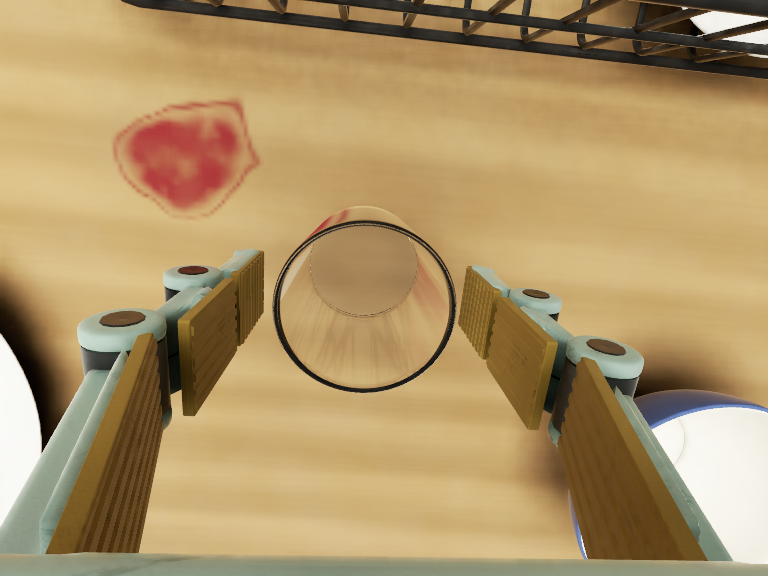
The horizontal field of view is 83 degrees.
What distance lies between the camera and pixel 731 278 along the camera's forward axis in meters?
0.291

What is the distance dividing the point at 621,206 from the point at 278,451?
28.7 centimetres

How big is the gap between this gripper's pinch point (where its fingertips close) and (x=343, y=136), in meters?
0.109

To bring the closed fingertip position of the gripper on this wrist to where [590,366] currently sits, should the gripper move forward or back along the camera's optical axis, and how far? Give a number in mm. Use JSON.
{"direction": "back", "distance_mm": 81}

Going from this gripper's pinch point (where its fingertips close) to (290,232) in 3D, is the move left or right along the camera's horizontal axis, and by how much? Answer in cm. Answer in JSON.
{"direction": "left", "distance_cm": 4.9}

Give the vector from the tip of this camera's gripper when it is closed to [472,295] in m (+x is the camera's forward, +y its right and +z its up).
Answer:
(0.007, 0.051, 0.003)

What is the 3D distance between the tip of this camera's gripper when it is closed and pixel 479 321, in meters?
0.052

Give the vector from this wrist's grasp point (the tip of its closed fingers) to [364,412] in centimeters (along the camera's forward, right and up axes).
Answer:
(10.8, -0.6, -8.2)

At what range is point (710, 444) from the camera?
309 millimetres

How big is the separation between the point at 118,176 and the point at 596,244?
0.296m

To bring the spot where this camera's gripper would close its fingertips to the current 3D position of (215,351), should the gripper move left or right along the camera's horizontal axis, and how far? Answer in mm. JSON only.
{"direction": "left", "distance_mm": 49}

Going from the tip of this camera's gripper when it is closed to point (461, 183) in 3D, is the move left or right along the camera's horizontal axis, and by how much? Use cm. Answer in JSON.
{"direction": "right", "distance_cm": 5.6}

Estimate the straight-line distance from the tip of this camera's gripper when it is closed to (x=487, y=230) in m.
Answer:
0.112

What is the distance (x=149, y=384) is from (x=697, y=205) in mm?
317

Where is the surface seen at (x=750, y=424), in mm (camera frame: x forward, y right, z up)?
(280, 238, -89)

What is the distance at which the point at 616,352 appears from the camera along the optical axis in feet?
0.412

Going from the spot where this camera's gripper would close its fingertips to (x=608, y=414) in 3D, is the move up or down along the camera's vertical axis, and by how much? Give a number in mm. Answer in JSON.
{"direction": "down", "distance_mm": 22}

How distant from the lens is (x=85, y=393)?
0.327ft

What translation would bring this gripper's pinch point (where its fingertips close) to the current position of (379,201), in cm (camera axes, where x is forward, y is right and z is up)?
(6.4, 0.6, 6.0)

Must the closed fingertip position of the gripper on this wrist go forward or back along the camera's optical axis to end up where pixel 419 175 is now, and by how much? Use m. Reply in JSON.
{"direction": "forward", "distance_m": 0.060}
